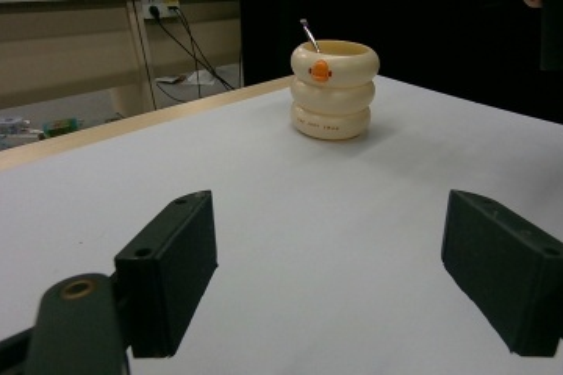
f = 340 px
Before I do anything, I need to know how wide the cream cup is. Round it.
Roughly 10cm
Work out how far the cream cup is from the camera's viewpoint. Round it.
Roughly 37cm
